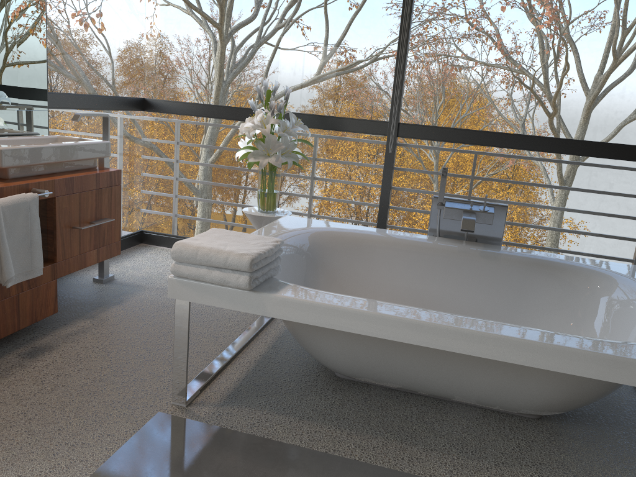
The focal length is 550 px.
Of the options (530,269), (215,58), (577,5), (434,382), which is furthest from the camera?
(215,58)

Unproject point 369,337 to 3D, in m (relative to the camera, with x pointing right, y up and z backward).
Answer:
(0.19, -0.39, -2.07)

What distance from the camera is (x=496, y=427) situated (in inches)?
83.7

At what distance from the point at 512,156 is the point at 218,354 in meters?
4.95

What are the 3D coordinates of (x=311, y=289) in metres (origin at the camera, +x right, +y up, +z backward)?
(-0.02, -0.20, -1.96)

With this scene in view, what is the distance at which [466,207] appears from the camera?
116 inches

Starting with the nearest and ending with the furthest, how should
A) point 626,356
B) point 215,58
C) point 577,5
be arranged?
point 626,356
point 577,5
point 215,58

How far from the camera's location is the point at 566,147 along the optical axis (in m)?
3.30

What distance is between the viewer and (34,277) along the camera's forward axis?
8.17 feet

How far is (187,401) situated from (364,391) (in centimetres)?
73

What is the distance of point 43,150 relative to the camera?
8.25ft

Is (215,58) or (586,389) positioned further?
(215,58)

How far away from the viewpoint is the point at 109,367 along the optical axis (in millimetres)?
2303

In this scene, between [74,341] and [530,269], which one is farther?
[530,269]

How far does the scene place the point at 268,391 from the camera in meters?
2.23

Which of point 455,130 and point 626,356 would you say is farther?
point 455,130

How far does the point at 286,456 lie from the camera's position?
1.83 metres

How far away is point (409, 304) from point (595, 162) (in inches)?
113

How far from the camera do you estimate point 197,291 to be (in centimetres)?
195

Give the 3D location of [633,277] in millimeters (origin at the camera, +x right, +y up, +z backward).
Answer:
(1455, -204, -2537)

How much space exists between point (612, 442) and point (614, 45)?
1399 cm

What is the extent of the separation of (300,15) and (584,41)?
11343mm

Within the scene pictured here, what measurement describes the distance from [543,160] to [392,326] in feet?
17.3
